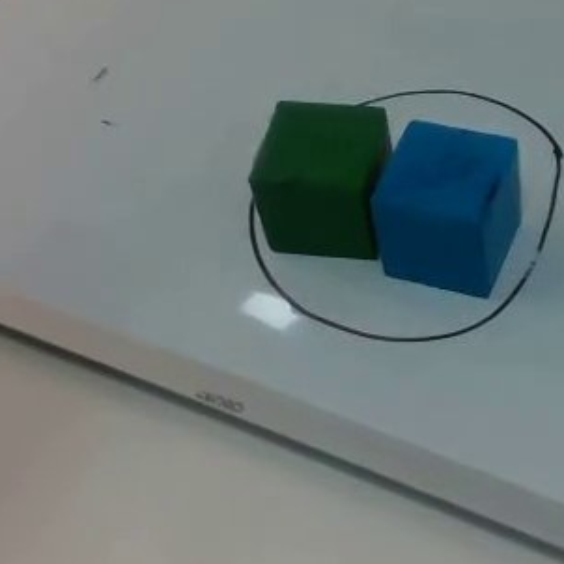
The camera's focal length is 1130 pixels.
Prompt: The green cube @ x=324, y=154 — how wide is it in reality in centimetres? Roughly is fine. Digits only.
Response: 5

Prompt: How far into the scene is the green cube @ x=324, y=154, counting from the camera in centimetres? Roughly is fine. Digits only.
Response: 48

